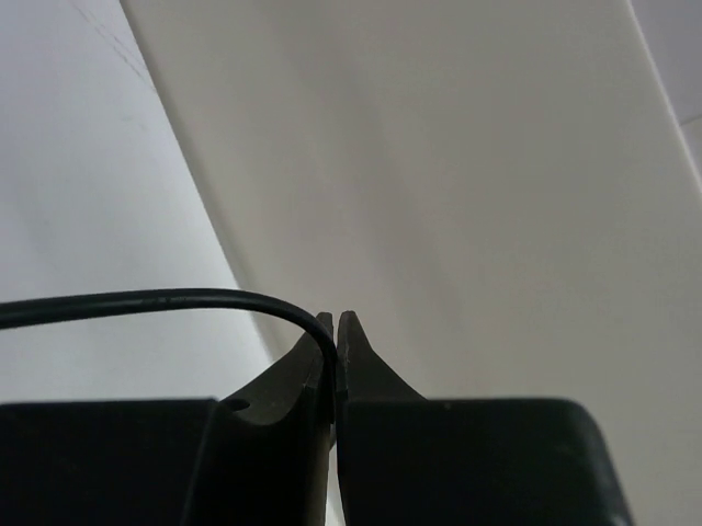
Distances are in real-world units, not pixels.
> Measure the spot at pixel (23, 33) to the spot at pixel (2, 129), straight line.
Somewhere around 5.3 inches.
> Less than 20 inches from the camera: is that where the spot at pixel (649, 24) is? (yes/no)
Yes
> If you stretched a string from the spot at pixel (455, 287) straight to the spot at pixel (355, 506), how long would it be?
My estimate is 19.1 inches.
